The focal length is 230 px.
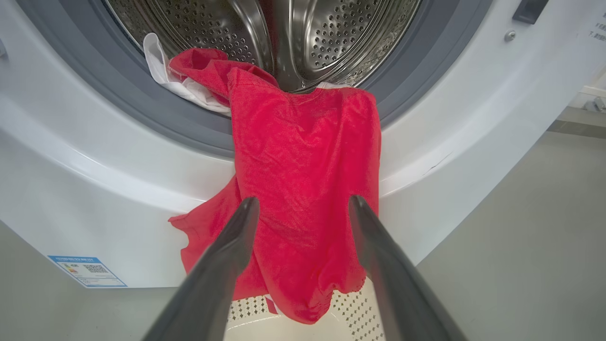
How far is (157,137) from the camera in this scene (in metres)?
0.209

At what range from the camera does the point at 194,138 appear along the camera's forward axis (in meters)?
0.221

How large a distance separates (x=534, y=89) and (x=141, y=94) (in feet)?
1.124

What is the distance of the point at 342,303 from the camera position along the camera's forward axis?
37.3 cm

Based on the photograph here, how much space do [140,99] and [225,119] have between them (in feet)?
0.248

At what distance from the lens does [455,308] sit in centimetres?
44.6

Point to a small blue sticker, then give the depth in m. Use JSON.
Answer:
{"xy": [87, 271], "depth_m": 0.330}

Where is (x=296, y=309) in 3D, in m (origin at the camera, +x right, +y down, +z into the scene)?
(-0.007, 0.134, 0.245)

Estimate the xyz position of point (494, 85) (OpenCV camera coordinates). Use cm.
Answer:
(15.8, -8.1, 18.5)

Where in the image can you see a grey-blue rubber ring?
(142, 109)

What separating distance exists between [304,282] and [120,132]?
8.70 inches

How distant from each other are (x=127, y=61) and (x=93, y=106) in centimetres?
5.6

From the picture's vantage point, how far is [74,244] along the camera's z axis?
0.896ft

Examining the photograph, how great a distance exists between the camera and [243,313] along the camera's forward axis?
15.04 inches

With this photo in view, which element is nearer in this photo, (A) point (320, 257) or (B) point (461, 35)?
(B) point (461, 35)

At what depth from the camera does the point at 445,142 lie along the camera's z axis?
8.66 inches

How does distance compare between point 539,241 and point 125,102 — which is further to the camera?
point 539,241

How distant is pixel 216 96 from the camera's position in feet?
0.746

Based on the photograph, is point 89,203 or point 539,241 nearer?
point 89,203
